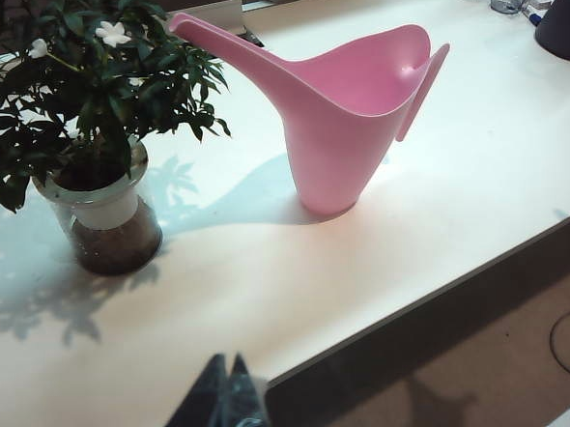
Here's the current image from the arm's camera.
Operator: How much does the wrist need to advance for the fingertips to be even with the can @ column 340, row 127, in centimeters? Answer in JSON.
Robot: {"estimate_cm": 35.2}
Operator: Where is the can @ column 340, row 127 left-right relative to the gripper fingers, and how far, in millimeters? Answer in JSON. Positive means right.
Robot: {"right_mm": 75}
